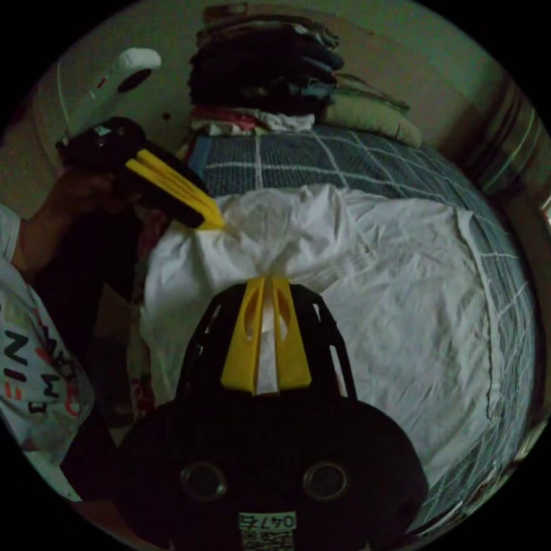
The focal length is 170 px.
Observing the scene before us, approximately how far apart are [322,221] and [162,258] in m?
0.224

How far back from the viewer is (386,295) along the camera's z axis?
0.213m

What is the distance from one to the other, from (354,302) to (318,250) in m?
0.083

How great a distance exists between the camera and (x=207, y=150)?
311 mm

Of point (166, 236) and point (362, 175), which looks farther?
point (362, 175)

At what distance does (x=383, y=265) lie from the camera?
23.3 centimetres

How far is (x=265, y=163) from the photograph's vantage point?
303mm

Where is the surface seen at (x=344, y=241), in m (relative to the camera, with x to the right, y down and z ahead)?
(0.100, -0.050, 0.240)

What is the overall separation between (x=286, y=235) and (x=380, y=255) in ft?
0.488

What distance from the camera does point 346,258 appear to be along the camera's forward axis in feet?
0.753

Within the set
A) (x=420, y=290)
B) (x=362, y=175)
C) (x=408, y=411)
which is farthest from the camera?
(x=362, y=175)

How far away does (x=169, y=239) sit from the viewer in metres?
0.201

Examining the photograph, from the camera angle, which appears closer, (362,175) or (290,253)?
(290,253)

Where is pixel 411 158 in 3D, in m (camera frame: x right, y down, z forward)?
(0.528, -0.465, 0.468)

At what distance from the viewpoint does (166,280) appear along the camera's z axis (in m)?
0.183

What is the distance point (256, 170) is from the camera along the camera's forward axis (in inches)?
11.36

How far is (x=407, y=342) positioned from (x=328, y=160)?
1.274 feet

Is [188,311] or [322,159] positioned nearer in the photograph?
[188,311]

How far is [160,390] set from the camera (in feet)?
0.455

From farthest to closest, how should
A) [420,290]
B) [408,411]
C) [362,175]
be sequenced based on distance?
[362,175] → [420,290] → [408,411]

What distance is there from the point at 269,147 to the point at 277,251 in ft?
0.923

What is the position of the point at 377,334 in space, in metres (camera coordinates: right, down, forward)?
(0.129, 0.073, 0.190)

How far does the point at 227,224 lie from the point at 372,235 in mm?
223
